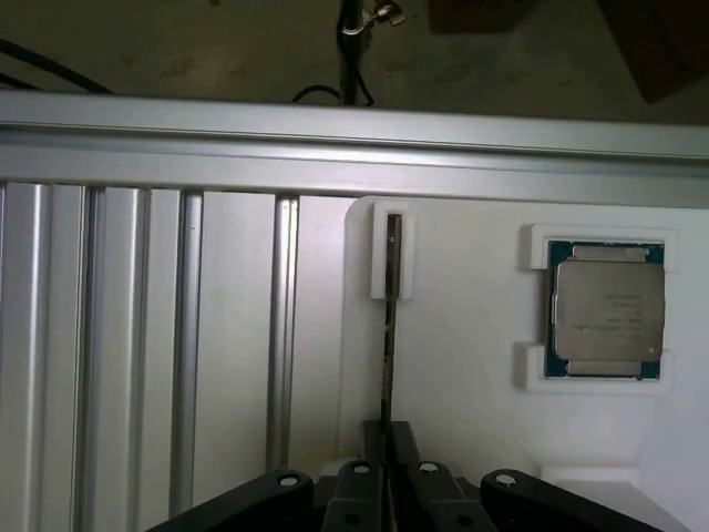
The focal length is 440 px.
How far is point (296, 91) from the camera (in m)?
1.03
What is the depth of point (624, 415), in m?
0.18
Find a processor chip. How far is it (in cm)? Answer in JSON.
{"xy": [606, 294], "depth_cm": 16.3}
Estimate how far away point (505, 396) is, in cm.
17.5
